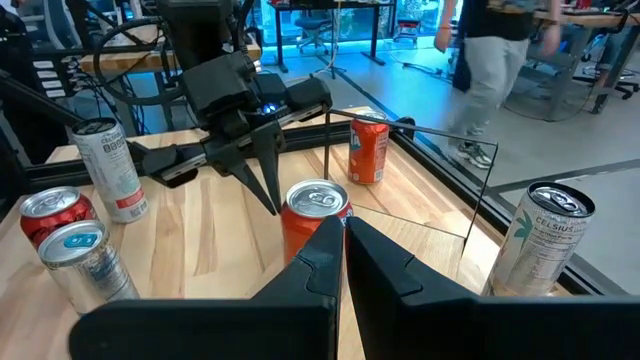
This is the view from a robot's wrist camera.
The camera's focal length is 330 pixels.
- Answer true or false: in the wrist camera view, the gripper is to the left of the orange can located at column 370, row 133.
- true
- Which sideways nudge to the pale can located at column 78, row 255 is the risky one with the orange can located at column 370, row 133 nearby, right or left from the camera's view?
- right
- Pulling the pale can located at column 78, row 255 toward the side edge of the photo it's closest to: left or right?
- left
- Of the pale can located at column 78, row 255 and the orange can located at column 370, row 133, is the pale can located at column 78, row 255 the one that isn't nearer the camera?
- no
